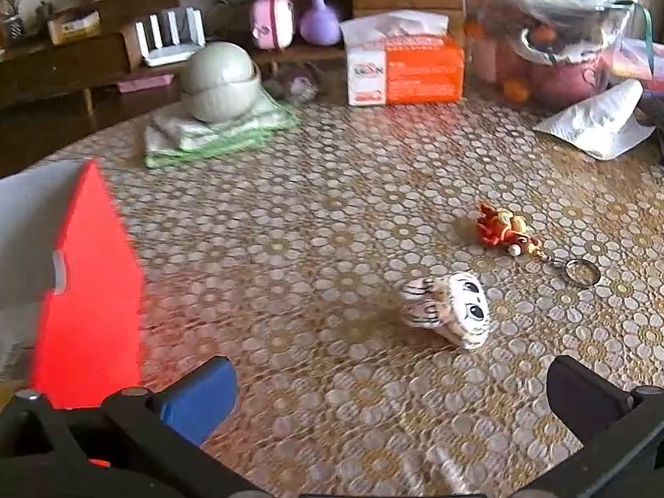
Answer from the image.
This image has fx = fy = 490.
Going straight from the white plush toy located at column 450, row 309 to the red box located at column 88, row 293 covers 8.1 inches.
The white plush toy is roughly 2.1 inches across.
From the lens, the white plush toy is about 11.1 inches away.
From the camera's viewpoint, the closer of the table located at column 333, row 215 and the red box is the red box.
